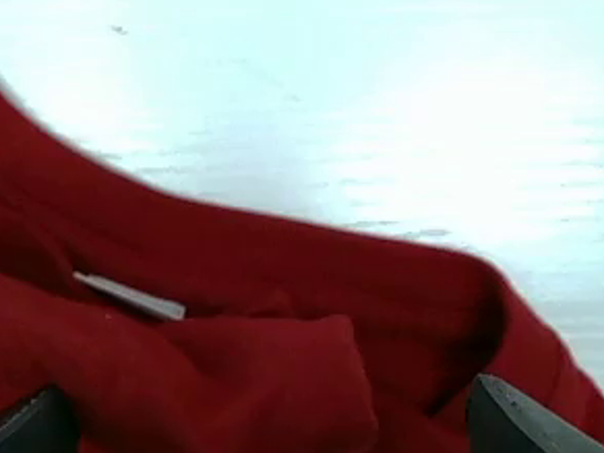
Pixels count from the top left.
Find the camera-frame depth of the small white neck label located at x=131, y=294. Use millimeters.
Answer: roughly 193 mm
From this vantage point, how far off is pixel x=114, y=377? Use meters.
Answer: roughly 0.163 m
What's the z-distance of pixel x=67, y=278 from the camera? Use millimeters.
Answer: roughly 189 mm
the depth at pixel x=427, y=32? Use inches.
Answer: roughly 8.0 in
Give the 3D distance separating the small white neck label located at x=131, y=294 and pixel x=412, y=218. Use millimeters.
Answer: roughly 71 mm
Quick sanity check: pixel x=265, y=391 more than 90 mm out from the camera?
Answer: yes
